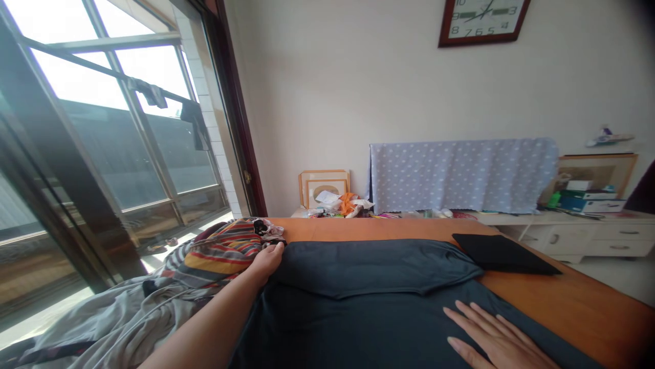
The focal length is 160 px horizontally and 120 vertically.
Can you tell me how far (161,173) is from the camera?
2224mm

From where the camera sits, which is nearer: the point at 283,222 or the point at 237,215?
the point at 283,222

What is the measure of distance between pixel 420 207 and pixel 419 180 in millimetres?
301

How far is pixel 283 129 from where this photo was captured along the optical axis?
4.907 ft

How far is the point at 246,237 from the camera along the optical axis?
518mm

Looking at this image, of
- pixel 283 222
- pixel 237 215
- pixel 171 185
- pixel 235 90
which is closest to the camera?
pixel 283 222

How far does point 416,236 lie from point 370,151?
33.84 inches

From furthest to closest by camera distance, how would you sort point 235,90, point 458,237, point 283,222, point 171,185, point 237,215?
point 171,185, point 237,215, point 235,90, point 283,222, point 458,237

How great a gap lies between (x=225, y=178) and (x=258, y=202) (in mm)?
378

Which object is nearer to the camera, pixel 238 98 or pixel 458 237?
pixel 458 237

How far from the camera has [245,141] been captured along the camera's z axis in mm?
1242

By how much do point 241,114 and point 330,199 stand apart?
1.08m

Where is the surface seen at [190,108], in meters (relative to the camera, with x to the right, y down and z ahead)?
(-1.595, -1.229, 1.879)

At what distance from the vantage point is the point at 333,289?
0.39m

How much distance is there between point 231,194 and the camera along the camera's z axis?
144.2cm

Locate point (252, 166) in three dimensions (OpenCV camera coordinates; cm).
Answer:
(-62.7, -24.3, 133.1)

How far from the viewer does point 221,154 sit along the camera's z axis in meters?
1.29

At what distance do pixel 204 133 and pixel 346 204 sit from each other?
2.21m

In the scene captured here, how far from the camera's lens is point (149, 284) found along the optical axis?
416 millimetres

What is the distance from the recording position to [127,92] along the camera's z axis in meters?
1.62

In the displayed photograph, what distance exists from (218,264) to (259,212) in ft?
3.85

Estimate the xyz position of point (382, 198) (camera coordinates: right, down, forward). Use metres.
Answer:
(0.440, 0.102, 1.348)
